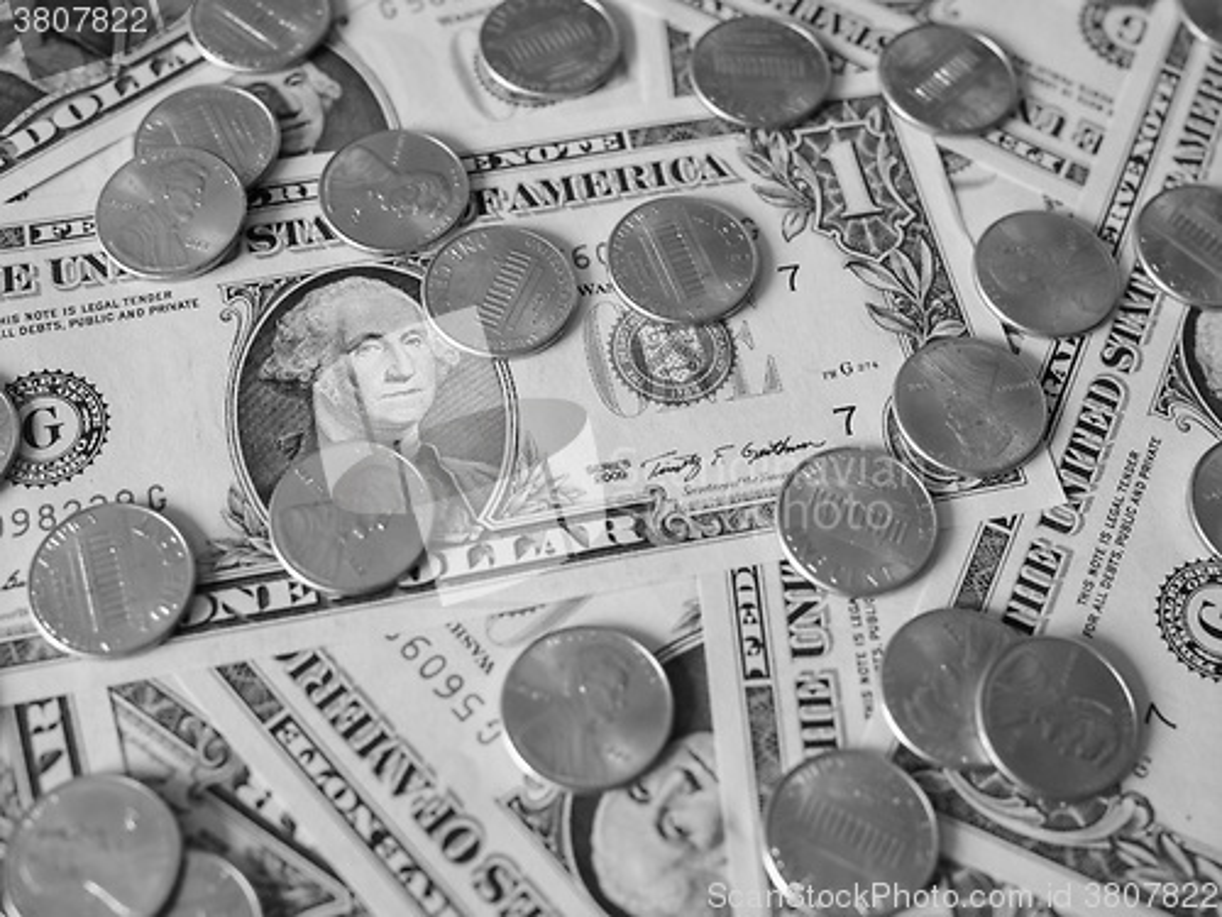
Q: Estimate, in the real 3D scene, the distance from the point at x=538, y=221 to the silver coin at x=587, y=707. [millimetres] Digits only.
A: 65
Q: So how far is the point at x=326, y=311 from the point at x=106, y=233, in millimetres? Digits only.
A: 29
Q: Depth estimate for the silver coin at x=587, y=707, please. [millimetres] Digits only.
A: 212
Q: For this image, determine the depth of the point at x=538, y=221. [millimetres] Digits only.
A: 243
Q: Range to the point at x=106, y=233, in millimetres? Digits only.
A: 236
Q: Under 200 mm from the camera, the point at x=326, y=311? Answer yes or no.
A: No
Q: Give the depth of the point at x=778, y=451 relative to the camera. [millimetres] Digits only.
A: 231
